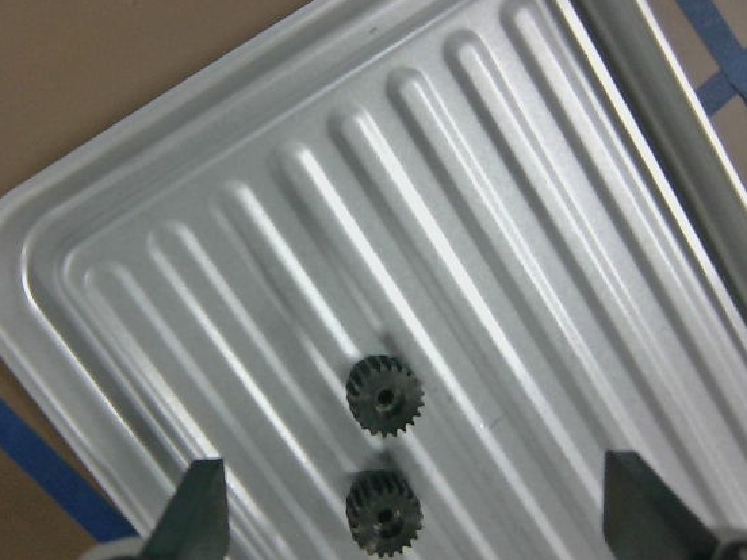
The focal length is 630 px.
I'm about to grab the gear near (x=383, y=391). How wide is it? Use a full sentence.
The physical width of the gear near (x=383, y=391) comes out to 2 centimeters.
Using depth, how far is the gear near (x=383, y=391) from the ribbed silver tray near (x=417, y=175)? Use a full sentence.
As the crow flies, the gear near (x=383, y=391) to the ribbed silver tray near (x=417, y=175) is 6 centimeters.
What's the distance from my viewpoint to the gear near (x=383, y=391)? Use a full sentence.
From the viewpoint of this photo, the gear near (x=383, y=391) is 18 centimeters away.
